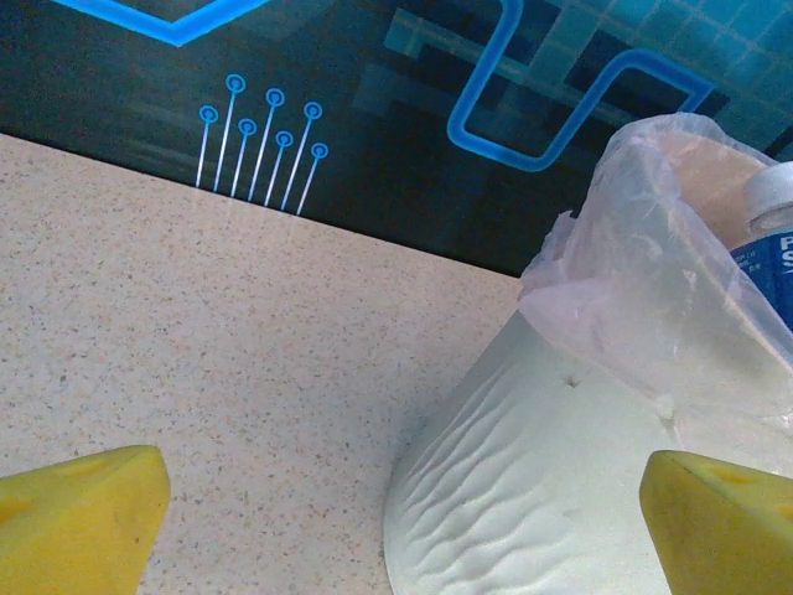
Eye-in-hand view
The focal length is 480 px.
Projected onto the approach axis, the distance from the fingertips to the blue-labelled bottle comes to 0.118 meters.
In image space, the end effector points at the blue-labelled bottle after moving up.
